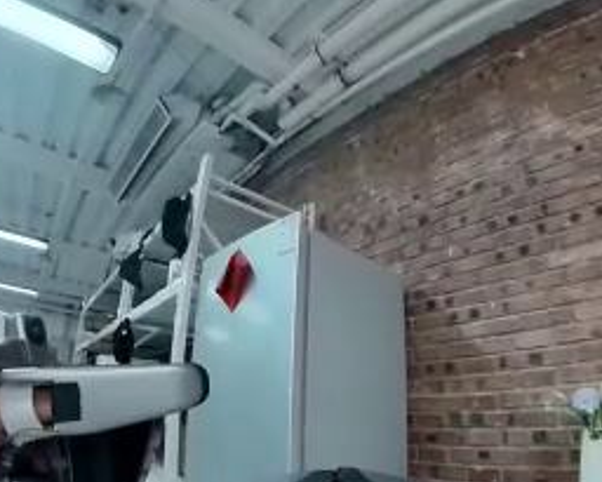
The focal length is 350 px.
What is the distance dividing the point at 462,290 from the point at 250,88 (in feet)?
5.584

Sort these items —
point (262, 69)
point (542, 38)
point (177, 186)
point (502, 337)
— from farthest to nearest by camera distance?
point (177, 186), point (262, 69), point (542, 38), point (502, 337)

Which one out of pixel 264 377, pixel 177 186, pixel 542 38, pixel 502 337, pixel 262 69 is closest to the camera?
pixel 264 377

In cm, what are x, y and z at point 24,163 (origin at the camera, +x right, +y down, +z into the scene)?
(-259.3, -80.6, 298.3)

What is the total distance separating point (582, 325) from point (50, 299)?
20.782 ft

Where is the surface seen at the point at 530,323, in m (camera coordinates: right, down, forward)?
(0.709, 0.237, 0.941)

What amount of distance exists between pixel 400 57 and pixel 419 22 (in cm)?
18.4

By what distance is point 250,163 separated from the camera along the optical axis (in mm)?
2486

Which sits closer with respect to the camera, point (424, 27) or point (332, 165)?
point (424, 27)

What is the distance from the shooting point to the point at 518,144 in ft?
3.862

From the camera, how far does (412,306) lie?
130.2cm

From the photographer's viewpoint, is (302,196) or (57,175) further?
(57,175)

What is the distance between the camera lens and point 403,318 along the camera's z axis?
4.015 feet

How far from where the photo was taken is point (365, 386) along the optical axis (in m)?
0.963

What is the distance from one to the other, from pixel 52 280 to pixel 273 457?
228.32 inches

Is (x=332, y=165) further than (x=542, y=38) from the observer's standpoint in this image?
Yes

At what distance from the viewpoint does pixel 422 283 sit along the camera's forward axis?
51.48 inches

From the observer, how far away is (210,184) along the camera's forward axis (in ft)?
5.184

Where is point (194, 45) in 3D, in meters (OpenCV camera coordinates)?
(-0.665, -1.210, 2.100)

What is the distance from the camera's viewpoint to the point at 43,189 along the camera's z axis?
140.14 inches

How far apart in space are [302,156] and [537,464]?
206.6cm

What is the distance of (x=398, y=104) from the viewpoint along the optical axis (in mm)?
1776

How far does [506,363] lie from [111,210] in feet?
13.331
